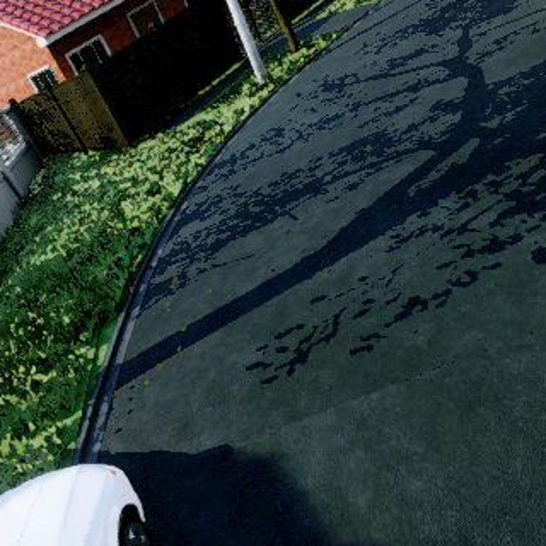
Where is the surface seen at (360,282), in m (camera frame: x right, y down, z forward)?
(0.96, 0.12, 6.49)

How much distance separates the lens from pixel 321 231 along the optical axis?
784 cm

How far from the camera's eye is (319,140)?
1078 cm

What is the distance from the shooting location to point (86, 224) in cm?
1219

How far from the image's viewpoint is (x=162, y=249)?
9633 millimetres

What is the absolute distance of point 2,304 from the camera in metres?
10.1

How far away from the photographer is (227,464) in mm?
4928

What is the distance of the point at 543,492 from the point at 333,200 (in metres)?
5.39

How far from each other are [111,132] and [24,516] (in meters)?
14.5

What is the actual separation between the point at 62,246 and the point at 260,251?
5.78 metres

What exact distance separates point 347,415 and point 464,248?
2.49 meters

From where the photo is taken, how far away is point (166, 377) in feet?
21.0

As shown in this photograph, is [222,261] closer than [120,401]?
No

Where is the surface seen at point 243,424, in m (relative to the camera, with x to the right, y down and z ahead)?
(-0.32, 1.48, 5.29)

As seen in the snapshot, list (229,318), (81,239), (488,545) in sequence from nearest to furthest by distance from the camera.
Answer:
(488,545)
(229,318)
(81,239)

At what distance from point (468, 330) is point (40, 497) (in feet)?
13.2

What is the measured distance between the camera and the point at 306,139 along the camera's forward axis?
36.7 ft

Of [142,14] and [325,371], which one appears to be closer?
[325,371]

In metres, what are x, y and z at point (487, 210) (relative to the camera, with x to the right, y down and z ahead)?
(2.39, -0.70, 6.74)

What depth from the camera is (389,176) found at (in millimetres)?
8401

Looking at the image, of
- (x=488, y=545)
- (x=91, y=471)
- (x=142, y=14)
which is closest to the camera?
(x=488, y=545)

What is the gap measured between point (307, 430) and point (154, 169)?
10195mm

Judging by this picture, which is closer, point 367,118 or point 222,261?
point 222,261
